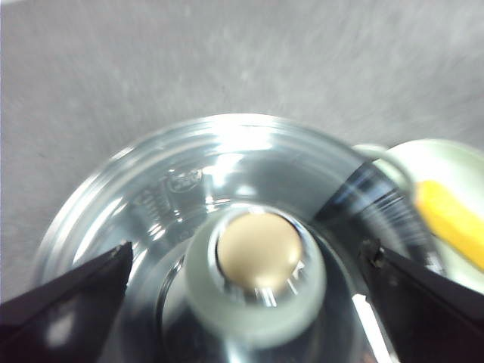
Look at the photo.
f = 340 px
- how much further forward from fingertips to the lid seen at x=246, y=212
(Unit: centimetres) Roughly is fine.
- 3 centimetres
